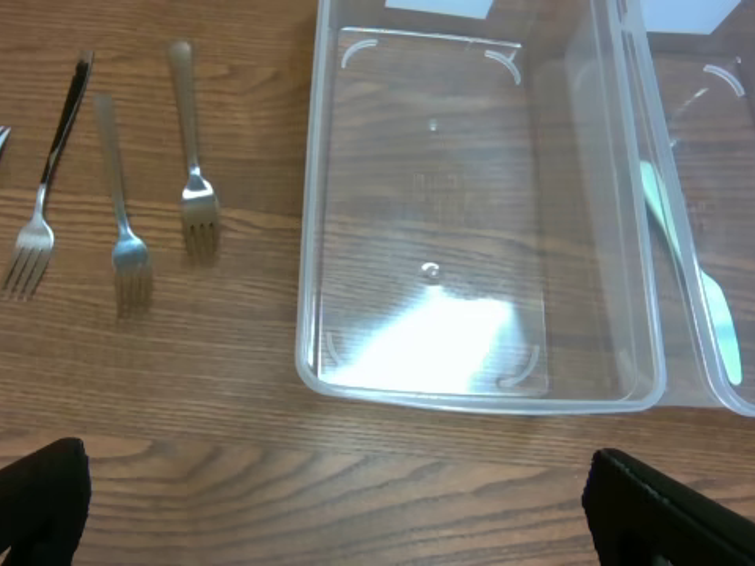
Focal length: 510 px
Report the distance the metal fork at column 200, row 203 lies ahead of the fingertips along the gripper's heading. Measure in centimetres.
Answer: approx. 27.7 centimetres
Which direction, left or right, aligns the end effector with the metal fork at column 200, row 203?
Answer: left
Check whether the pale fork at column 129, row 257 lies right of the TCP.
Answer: no
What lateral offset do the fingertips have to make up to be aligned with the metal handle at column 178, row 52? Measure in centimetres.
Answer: 12.7 centimetres to the left
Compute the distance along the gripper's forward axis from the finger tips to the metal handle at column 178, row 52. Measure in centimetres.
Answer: approx. 36.6 centimetres
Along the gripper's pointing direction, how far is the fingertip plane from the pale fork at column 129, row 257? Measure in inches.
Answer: approx. 9.7 inches
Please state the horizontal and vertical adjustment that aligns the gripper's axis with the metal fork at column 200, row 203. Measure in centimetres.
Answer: 9.8 centimetres to the left, 3.5 centimetres down
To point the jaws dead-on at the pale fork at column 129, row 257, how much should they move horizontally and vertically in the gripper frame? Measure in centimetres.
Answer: 14.2 centimetres to the left, 6.3 centimetres down
